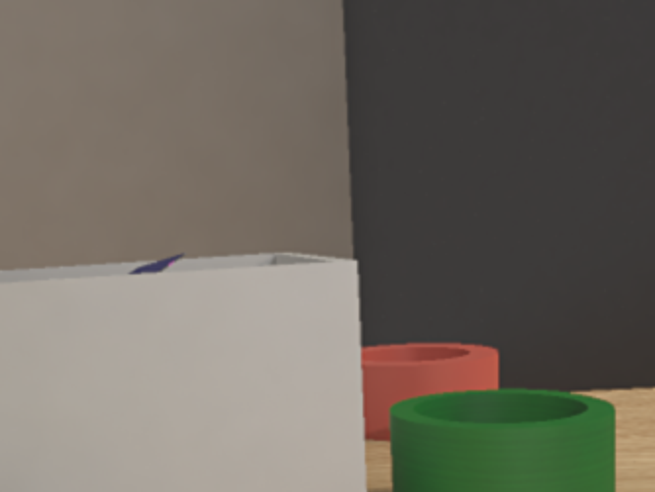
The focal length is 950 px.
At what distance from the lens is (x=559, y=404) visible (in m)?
0.463

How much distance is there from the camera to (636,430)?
0.604 metres

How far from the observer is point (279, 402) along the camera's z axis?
374mm

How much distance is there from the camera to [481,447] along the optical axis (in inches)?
15.57

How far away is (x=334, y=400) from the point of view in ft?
1.236
